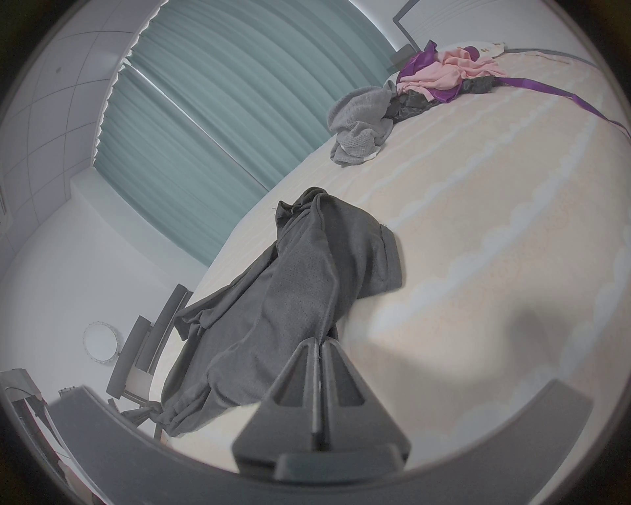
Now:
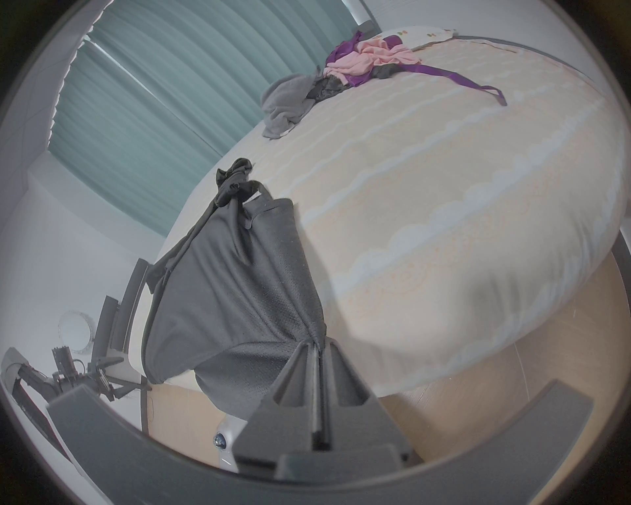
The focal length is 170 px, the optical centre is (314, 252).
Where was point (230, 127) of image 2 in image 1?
[277, 162]
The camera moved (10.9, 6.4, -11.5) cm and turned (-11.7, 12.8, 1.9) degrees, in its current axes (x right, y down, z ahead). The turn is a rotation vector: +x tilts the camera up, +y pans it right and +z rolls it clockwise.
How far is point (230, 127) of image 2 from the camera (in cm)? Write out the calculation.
Match in image 1: (277, 162)
Lens distortion: too large to triangulate
Estimated depth ≈ 124.8 cm
